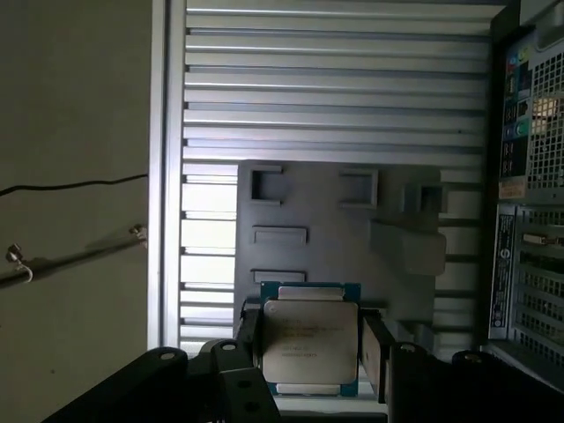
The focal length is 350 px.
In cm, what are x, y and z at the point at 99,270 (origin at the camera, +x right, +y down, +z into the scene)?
(-65.3, 19.6, 123.0)

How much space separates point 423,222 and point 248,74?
248 millimetres

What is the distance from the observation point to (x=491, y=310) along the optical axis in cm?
36.2

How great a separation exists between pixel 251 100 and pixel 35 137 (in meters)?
1.182

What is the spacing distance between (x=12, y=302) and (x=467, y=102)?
152.4 centimetres

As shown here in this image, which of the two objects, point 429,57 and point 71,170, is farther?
point 71,170

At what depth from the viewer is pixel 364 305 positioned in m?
0.379

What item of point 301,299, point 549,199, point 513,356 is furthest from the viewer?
point 513,356

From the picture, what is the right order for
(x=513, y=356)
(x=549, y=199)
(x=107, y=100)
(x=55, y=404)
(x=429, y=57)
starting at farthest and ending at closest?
(x=55, y=404), (x=107, y=100), (x=429, y=57), (x=513, y=356), (x=549, y=199)

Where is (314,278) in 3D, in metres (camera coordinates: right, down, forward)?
(0.034, 0.068, 0.378)

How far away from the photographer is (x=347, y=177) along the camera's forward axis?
0.373 metres

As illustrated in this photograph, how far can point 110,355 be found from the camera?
4.112 feet

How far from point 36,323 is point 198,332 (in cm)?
120.2

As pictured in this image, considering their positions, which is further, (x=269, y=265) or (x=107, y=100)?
(x=107, y=100)

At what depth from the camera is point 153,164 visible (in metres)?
0.379

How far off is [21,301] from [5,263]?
15.0 centimetres

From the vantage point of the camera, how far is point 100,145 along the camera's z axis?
1.206 metres

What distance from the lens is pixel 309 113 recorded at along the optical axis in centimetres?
37.7

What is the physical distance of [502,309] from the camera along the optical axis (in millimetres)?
361

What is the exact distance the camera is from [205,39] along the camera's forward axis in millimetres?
374

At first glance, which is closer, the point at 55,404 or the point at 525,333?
the point at 525,333

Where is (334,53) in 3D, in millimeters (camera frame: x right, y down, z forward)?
(55, -175, 373)

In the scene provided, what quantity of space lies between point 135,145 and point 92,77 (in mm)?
279
